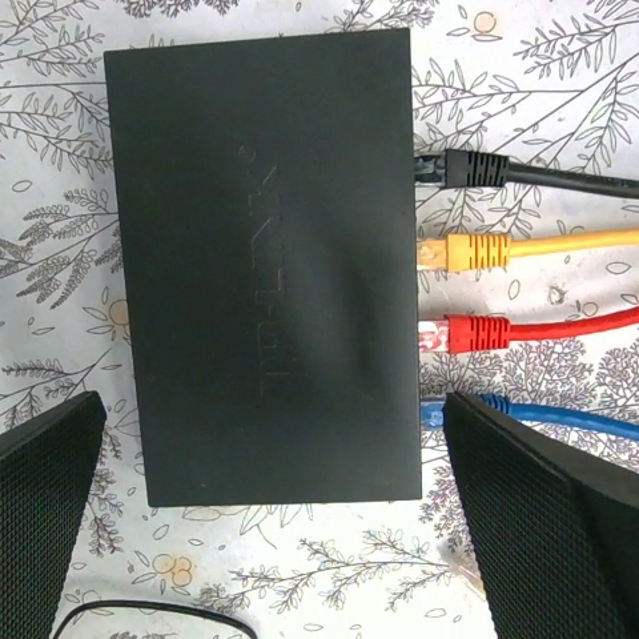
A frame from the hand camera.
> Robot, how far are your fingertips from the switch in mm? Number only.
59
